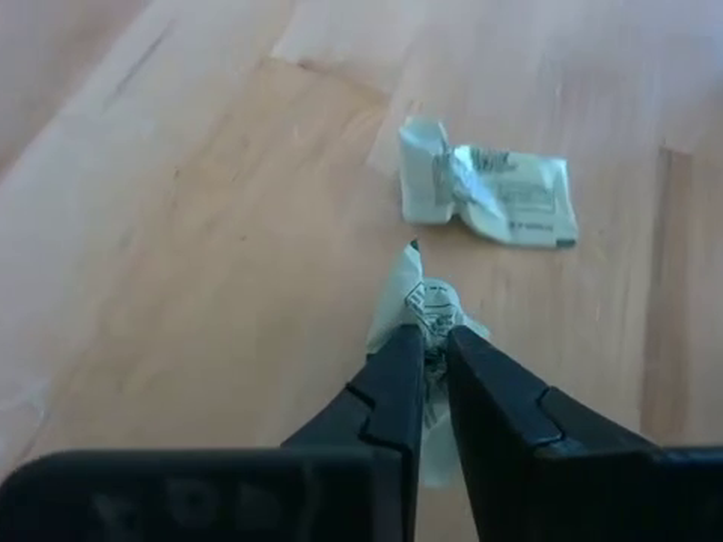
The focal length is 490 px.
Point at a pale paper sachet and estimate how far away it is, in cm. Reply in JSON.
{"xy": [496, 187], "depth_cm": 13.9}
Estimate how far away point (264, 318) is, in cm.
12.3
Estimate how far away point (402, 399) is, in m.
0.072
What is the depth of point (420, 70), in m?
0.164
